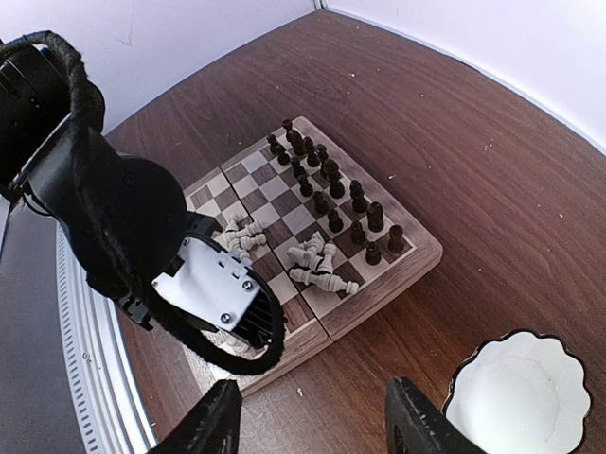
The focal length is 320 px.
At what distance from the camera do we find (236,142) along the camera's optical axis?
0.51 meters

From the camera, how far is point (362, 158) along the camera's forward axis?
422 millimetres

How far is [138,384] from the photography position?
324 millimetres

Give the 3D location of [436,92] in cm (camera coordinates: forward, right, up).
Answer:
(46.1, 20.9, 21.5)

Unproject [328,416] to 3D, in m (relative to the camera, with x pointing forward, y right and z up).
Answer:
(0.268, 0.020, -0.182)

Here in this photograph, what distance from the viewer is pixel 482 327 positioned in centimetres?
27.3

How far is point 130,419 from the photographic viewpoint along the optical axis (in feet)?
0.99

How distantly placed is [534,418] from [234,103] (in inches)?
25.62

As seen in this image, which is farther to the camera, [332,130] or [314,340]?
[332,130]

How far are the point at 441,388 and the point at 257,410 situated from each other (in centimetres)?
18.1

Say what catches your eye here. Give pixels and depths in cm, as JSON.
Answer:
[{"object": "white bowl", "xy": [515, 396], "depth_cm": 22.2}]

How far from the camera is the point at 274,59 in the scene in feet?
2.09

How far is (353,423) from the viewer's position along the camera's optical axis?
0.848 ft

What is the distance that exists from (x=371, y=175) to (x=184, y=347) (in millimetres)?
304

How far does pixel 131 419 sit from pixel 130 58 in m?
0.76

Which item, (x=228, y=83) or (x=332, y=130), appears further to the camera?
(x=228, y=83)

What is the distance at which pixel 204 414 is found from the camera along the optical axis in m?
0.07

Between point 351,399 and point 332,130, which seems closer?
point 351,399
